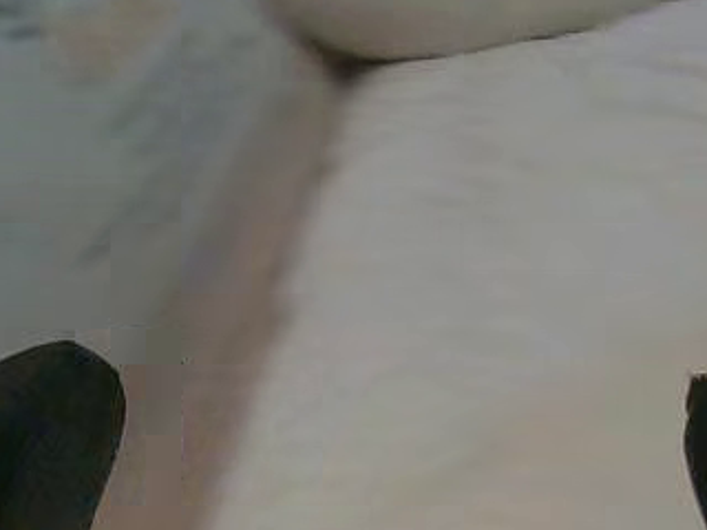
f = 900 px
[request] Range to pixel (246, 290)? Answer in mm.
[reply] That's 650 mm.
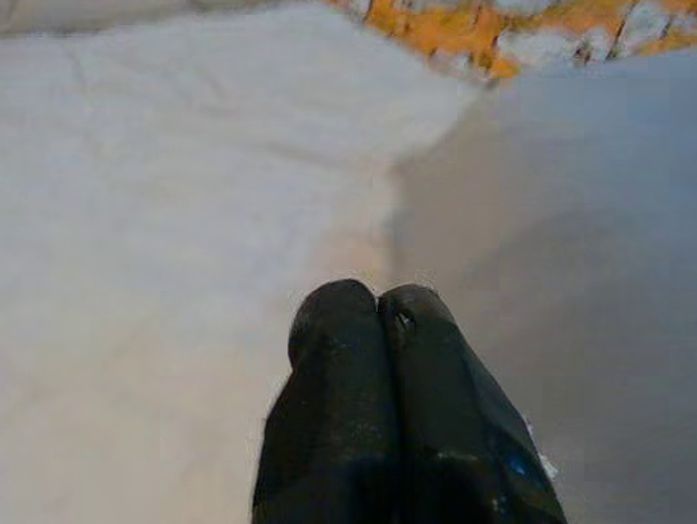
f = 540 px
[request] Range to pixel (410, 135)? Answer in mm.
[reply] That's 578 mm.
